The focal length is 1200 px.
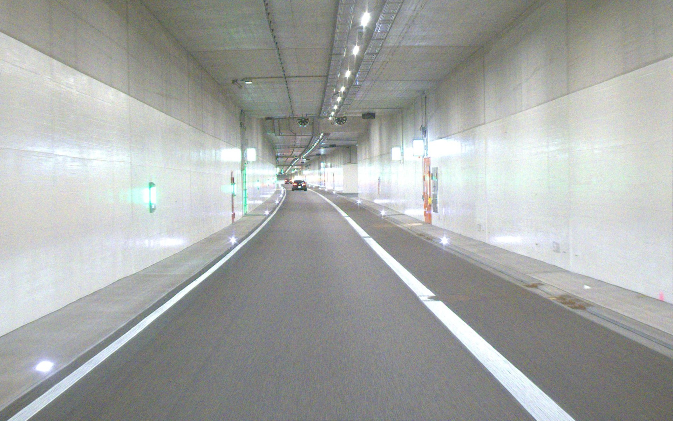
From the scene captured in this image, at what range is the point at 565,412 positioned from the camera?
8080 mm

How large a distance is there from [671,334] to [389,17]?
13595 millimetres

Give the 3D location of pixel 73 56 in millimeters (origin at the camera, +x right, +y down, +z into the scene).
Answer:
(-3262, -1858, 15015)

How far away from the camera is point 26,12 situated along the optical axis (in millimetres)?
12697

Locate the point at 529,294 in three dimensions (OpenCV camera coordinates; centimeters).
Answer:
(267, 120, 1645)

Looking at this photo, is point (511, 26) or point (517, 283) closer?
point (517, 283)

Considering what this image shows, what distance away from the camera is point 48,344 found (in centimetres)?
1136

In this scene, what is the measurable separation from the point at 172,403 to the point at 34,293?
189 inches

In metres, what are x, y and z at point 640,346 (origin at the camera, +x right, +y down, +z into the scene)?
(2.88, 1.31, 11.32)

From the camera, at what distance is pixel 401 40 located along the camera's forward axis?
29653 mm

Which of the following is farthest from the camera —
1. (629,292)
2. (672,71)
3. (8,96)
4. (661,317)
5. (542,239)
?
(542,239)

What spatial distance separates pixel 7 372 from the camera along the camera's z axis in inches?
378

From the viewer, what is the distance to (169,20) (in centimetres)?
2473

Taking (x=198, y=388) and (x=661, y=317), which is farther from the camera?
(x=661, y=317)

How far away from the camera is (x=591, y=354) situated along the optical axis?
10.8 m

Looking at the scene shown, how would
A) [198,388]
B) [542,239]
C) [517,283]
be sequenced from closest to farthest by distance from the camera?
[198,388] → [517,283] → [542,239]

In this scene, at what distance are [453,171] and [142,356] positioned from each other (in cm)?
3059

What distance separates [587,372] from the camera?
383 inches

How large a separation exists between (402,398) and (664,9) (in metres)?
8.54

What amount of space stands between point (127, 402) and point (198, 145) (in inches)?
856

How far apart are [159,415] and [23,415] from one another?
3.00 feet

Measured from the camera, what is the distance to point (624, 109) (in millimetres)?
17494

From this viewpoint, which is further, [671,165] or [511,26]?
[511,26]
